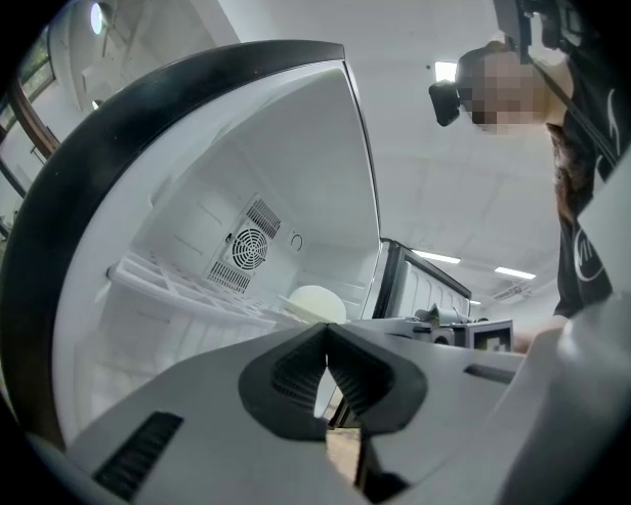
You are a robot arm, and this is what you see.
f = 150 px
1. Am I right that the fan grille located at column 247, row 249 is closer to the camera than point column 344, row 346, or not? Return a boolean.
false
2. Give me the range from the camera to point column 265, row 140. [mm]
204 mm
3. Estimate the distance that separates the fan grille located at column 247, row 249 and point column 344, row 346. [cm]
25.5 cm
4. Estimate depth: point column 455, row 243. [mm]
2655 mm
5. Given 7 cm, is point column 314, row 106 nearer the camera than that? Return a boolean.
false
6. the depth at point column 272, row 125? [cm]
17.5 cm
